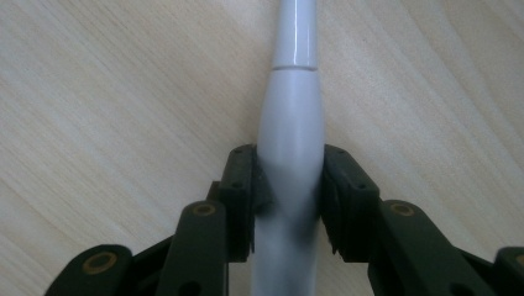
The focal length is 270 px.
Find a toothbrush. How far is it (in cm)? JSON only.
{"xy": [289, 143], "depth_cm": 8.3}
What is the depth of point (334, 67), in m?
0.105
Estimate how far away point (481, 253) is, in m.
0.119
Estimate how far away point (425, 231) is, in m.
0.062
